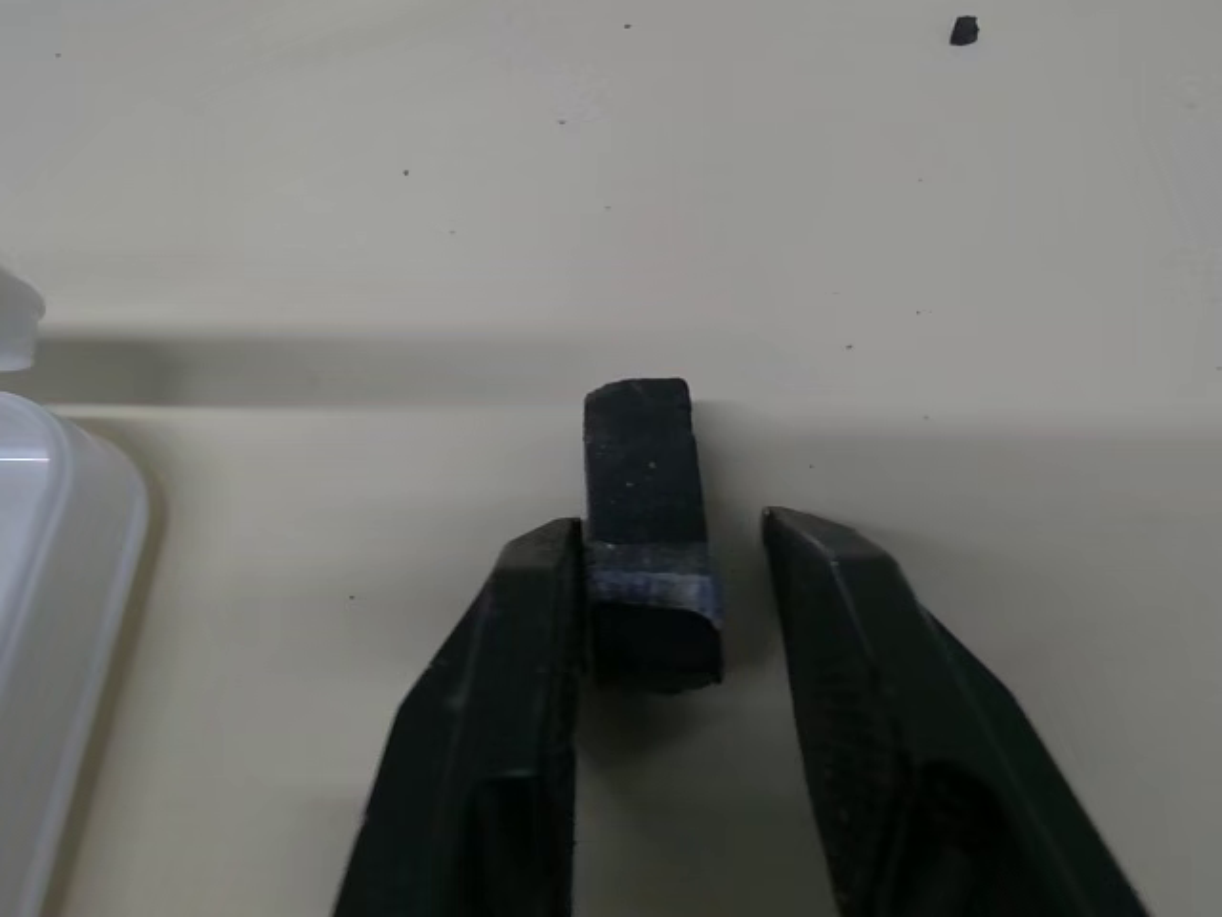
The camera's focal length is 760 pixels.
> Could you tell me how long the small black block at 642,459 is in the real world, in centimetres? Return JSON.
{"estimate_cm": 4}
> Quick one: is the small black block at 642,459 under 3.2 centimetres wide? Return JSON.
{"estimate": true}
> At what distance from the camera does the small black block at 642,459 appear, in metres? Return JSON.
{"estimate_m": 0.09}
